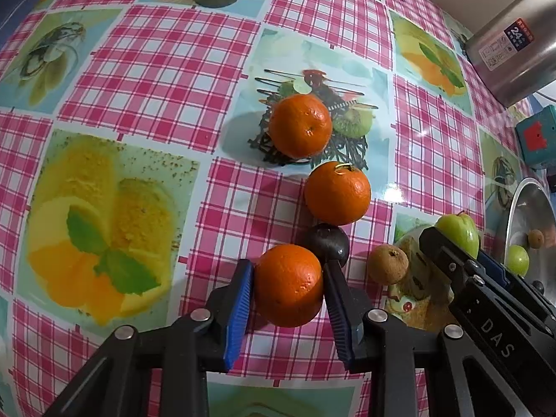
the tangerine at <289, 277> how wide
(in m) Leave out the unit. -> 0.030
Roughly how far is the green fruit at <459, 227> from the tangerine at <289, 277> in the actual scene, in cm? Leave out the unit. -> 11.9
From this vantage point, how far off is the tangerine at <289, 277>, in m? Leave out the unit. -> 0.103
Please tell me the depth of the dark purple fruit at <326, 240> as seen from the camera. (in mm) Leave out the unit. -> 130
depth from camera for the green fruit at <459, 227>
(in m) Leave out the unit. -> 0.140
